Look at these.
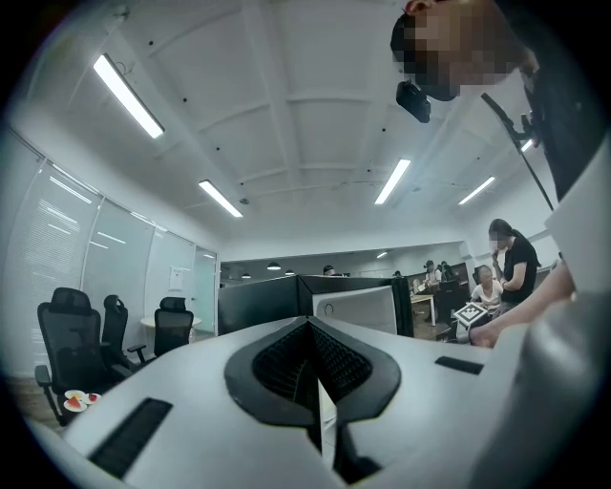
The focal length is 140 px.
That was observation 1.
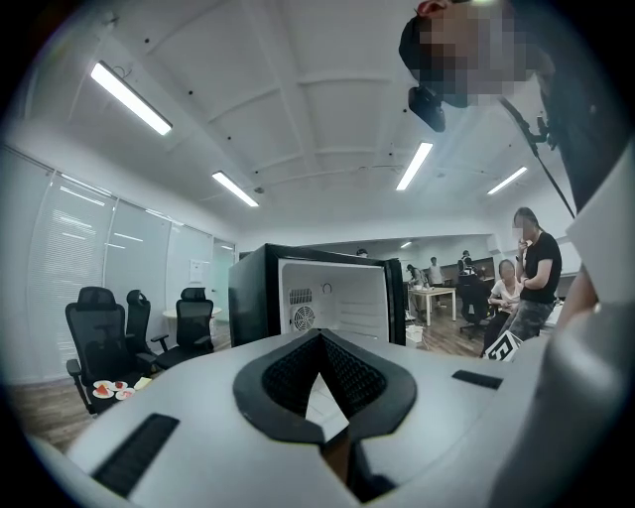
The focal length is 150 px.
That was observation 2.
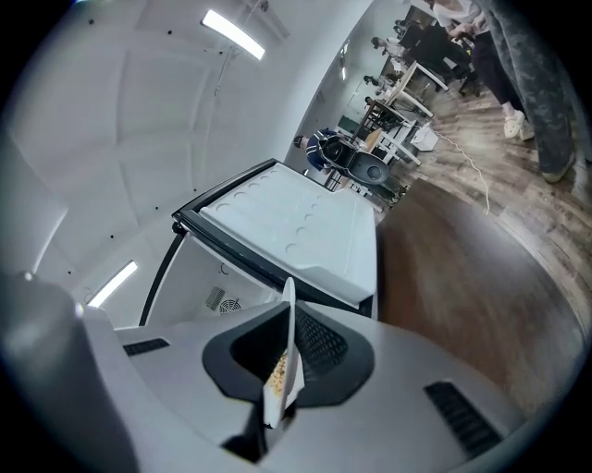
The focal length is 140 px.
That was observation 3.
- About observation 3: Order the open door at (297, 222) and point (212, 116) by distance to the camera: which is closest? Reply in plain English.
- Of the two, the open door at (297, 222) and point (212, 116), the one nearest the camera is the open door at (297, 222).
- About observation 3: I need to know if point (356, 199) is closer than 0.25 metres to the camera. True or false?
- false
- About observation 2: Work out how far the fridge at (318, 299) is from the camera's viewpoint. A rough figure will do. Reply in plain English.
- In camera coordinates, the fridge at (318, 299) has a depth of 0.5 metres.
